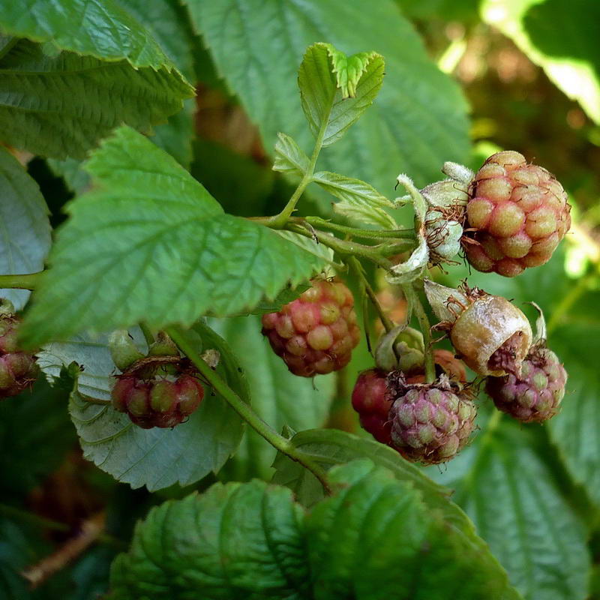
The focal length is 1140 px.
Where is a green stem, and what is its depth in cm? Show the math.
Location: (247, 409)
Edges: (166, 331), (330, 490)
Size in pixels = √((330 − 166)² + (490 − 331)²) = 228 px
Real size ≈ 3.5 cm
Distance from the camera = focal length × real size / size in pixels = 1140 × 3.5 / 228 = 17.5 cm
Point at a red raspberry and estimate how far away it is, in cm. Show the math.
Location: (514, 215)
Edges: (502, 274), (524, 158)
Size in pixels = √((524 − 502)² + (274 − 158)²) = 118 px
Real size ≈ 1.7 cm
Distance from the camera = focal length × real size / size in pixels = 1140 × 1.7 / 118 = 16.4 cm
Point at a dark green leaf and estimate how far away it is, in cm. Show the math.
Location: (305, 547)
Edges: (119, 556), (503, 571)
Size in pixels = √((503 − 119)² + (571 − 556)²) = 384 px
Real size ≈ 5.4 cm
Distance from the camera = focal length × real size / size in pixels = 1140 × 5.4 / 384 = 16.0 cm
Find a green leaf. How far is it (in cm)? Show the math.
Location: (154, 251)
Edges: (50, 258), (313, 242)
Size in pixels = √((313 − 50)² + (258 − 242)²) = 263 px
Real size ≈ 3.5 cm
Distance from the camera = focal length × real size / size in pixels = 1140 × 3.5 / 263 = 15.2 cm
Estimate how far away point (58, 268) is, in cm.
14.2
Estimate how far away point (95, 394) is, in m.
0.187
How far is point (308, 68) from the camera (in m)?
0.172
